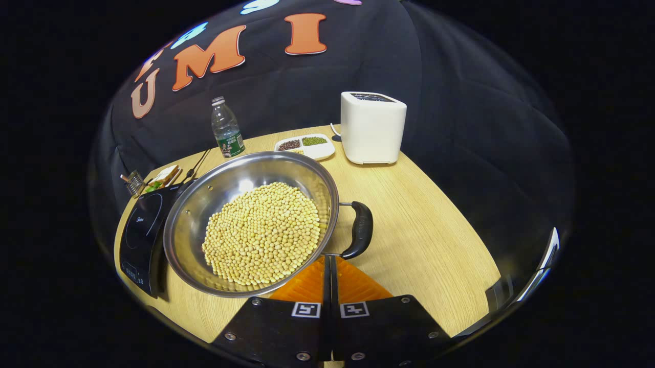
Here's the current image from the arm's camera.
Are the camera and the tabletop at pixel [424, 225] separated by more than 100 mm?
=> Yes.
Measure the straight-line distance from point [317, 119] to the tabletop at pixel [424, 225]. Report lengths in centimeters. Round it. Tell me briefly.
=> Straight-line distance, point [317, 119] to the tabletop at pixel [424, 225]: 61 cm.
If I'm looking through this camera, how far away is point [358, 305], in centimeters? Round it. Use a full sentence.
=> The distance between the lens and point [358, 305] is 6 cm.
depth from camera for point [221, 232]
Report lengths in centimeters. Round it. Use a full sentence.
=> In camera coordinates, point [221, 232] has a depth of 20 cm.
